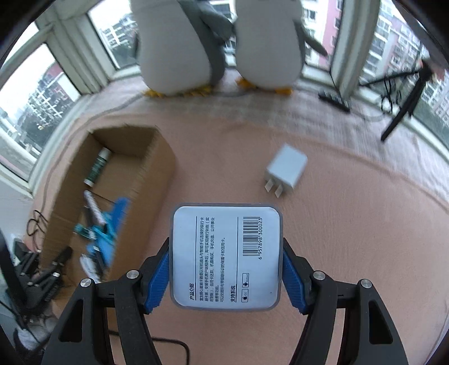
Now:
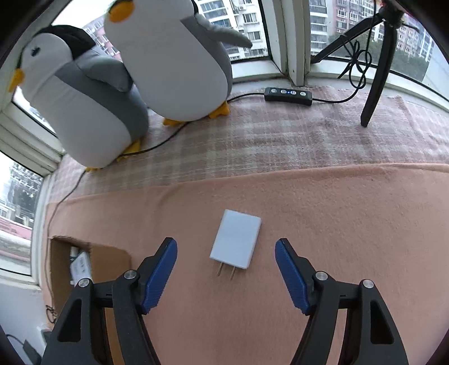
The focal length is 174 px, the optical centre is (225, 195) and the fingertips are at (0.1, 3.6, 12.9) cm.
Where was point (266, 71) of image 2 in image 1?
[324, 79]
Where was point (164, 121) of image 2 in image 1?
[239, 81]
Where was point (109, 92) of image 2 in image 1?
[209, 37]
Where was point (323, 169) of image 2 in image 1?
[349, 152]
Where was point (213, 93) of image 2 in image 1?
[288, 74]
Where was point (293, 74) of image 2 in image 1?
[343, 89]
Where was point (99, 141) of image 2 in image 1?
[181, 70]
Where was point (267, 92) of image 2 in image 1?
[321, 92]
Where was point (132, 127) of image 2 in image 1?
[214, 72]
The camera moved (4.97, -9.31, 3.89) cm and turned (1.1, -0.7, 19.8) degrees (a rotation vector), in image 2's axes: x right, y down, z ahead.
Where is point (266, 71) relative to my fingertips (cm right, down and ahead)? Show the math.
In image 1: (324, 79)
Lens distortion: too large to triangulate
Depth by eye ≈ 22.5 cm
Right of the camera ≈ 6.8 cm
Down from the camera ≈ -20.3 cm
From the fingertips = (right, down, depth) - fingertips = (6.8, -20.3, 22.5) - (0.1, 3.6, 12.9) = (6.7, -23.9, 9.6) cm
Between the fingers? no
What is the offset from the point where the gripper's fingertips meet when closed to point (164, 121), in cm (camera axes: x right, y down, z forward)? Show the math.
In image 1: (239, 81)
Lens distortion: noticeable, but triangulation still works here
Without the rotation = (239, 81) rotated by (-1.1, 0.7, -19.8) degrees = (203, 87)
Parallax in x = 203 - 164 = 39 px
Pixels from centre = 203 - 225 = -22 px
Depth = (focal length × move right - pixels from centre × move ahead) / parallax = (174 × 4.97 - (-22) × 3.89) / 39 = (864.78 - (-85.58)) / 39 = 950.36 / 39 = 24.4 cm
Right of the camera ≈ -9.6 cm
Down from the camera ≈ -11.6 cm
From the fingertips = (right, down, depth) - fingertips = (-9.6, -11.6, 24.4) - (0.1, 3.6, 12.9) = (-9.7, -15.2, 11.5) cm
Between the fingers? no
